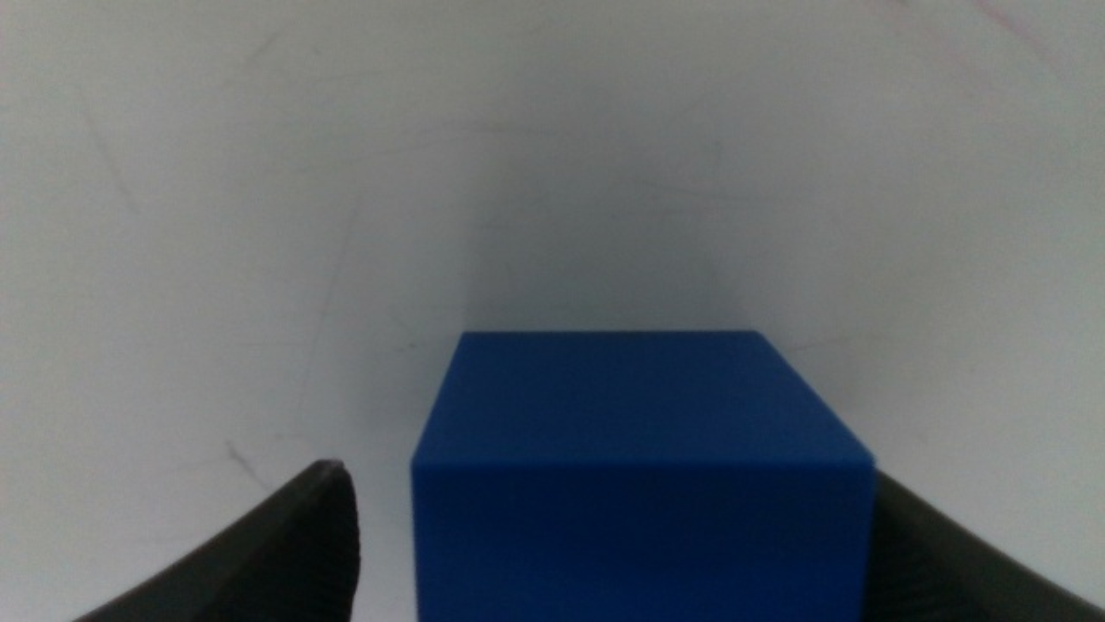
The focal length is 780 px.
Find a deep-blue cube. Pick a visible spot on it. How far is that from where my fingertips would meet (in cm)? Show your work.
Where the fingertips would meet: pixel (596, 517), depth ≈ 11.9 cm
Deep-blue cube: pixel (643, 474), depth ≈ 9.6 cm
Forward = object depth − fingertip depth = 9.6 − 11.9 = -2.3 cm
Right of the fingertips ≈ 0.5 cm
Down from the fingertips ≈ -1.1 cm
Distance = √(forward² + right² + down²) = √((-2.3)² + 0.5² + (-1.1)²) = 2.6 cm
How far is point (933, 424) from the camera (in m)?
0.150
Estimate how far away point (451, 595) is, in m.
0.100
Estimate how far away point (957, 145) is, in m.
0.137
